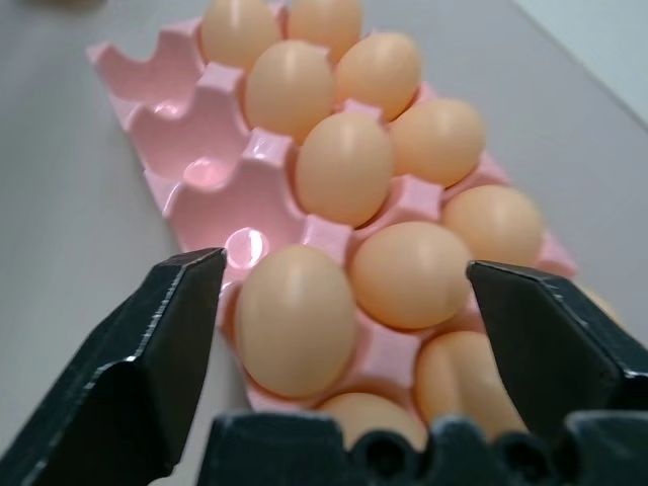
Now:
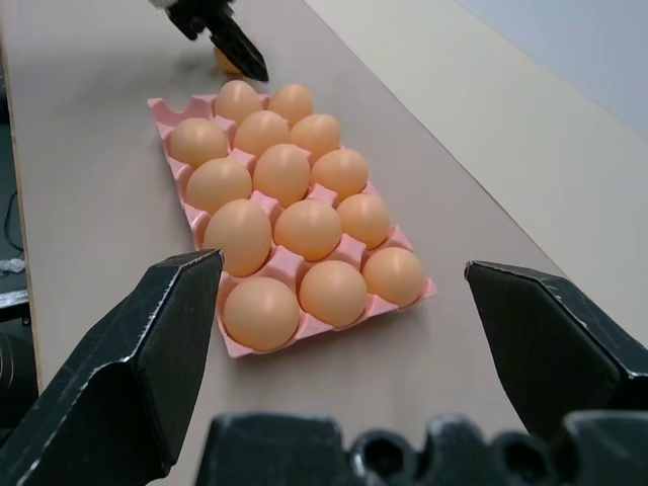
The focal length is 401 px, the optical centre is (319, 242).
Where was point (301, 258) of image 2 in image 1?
[414, 343]
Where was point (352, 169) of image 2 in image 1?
[459, 136]
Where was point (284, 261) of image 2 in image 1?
[387, 358]
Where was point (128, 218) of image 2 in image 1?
[103, 277]
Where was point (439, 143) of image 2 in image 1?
[542, 41]
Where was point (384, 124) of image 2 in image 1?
[456, 20]
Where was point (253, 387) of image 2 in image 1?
out of view
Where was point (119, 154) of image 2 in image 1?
[67, 153]
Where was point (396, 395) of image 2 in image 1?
out of view
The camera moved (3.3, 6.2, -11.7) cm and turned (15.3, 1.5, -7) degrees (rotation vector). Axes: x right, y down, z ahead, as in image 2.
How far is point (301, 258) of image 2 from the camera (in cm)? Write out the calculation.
Same point in image 1: (414, 343)
Lens distortion: small
Corrected for the turn = (414, 343) rotated by (-15.3, -1.5, 7) degrees = (392, 479)
Shift in y = 479 − 258 = 221 px
Pixels from centre = 479 − 242 = 237 px
Depth = (focal length × move down − pixels from centre × move ahead) / shift = (401 × 6.2 − 237 × (-11.7)) / 221 = (2486.2 − (-2772.9)) / 221 = 5259.1 / 221 = 23.8 cm
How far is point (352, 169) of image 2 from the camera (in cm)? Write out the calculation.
Same point in image 1: (459, 136)
Lens distortion: small
Corrected for the turn = (459, 136) rotated by (-15.3, -1.5, 7) degrees = (449, 262)
Shift in x = 449 − 352 = 97 px
Pixels from centre = 449 − 319 = 130 px
Depth = (focal length × move right − pixels from centre × move ahead) / shift = (401 × 3.3 − 130 × (-11.7)) / 97 = (1323.3 − (-1521)) / 97 = 2844.3 / 97 = 29.3 cm
